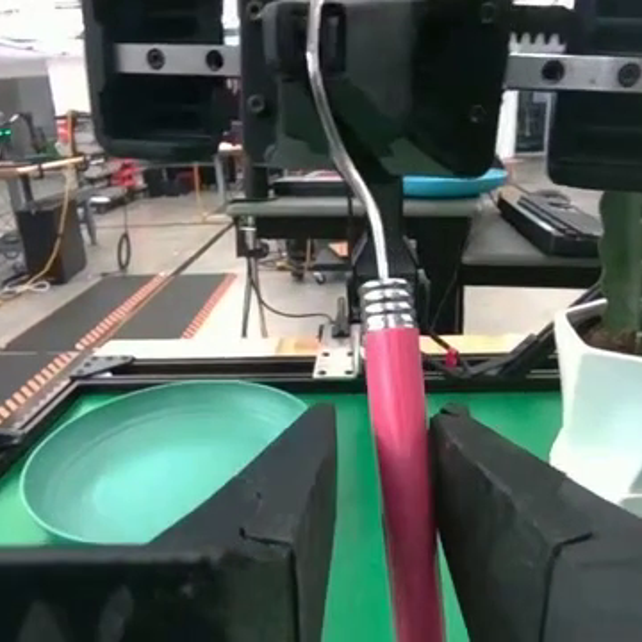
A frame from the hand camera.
Q1. Euclidean distance, fingertips → the fork at column 391, row 411? A rough figure will do. Say it as you would aloud.
A1. nine millimetres

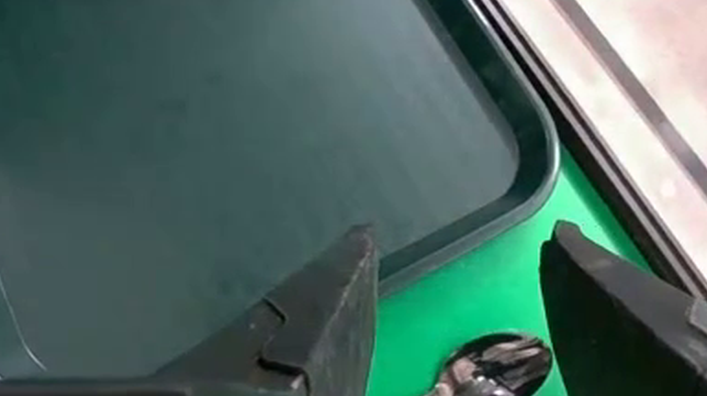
Q2. Euclidean distance, fingertips → the spoon? A rough figure will do. Say it as you would aloud.
A2. two hundred forty-five millimetres

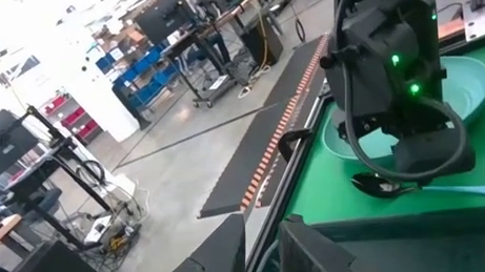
Q3. Euclidean distance, fingertips → the spoon at column 448, row 188? A rough figure will do. Say it as you would aloud.
A3. three hundred ninety-two millimetres

